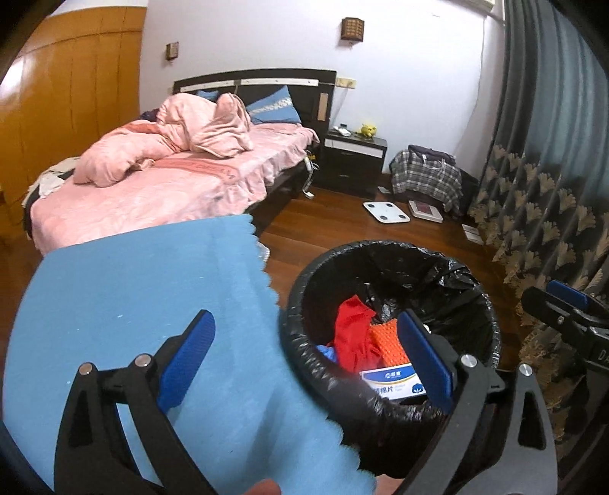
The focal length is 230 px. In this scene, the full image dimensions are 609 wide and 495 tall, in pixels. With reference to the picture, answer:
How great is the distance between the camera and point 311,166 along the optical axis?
168.0 cm

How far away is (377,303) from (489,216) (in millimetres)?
1604

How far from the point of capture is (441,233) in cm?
154.5

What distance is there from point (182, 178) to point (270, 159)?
1.790 ft

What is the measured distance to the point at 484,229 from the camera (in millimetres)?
1455

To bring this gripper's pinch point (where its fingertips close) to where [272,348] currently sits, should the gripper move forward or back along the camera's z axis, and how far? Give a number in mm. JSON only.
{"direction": "forward", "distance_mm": 139}

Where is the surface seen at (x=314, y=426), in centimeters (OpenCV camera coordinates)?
(0.9, 18.5, 19.4)

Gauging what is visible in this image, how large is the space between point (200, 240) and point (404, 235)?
1.353m

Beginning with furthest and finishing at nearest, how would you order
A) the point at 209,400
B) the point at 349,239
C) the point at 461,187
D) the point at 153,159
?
the point at 461,187, the point at 349,239, the point at 153,159, the point at 209,400

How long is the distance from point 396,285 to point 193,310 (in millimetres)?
376

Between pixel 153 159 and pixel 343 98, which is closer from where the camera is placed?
pixel 153 159

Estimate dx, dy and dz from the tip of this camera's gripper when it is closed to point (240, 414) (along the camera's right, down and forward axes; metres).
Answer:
(-0.069, 0.138, 0.064)

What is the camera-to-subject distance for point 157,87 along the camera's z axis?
206.0cm

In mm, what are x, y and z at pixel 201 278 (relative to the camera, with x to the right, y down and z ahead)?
(-167, 44, 344)

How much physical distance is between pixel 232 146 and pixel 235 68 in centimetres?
161.6

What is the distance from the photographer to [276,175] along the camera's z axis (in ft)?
4.314

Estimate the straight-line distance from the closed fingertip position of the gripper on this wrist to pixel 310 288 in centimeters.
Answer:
21.2

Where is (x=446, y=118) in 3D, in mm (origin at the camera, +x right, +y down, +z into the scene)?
(1217, -1148, 1532)

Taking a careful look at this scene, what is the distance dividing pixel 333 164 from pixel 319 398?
5.764ft

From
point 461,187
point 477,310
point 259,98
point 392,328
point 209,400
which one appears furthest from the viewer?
point 259,98

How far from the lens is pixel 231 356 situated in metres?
0.250

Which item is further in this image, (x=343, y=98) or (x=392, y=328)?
(x=343, y=98)

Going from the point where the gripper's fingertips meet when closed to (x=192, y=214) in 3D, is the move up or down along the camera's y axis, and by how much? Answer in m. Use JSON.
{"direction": "up", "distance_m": 0.157}

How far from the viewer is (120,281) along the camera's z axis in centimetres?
30.6

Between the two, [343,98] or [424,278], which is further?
[343,98]

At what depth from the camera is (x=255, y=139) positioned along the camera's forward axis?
134.4 cm

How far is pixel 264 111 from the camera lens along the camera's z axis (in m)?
1.704
